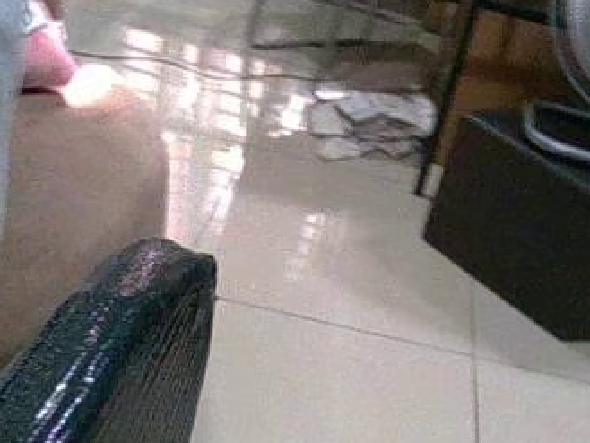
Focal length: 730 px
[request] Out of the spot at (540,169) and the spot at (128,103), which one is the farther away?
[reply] The spot at (540,169), I'd say.
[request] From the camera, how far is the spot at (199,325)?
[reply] Estimated at 3.9 inches.
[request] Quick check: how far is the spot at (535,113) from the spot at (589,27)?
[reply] 7.2 inches or so.
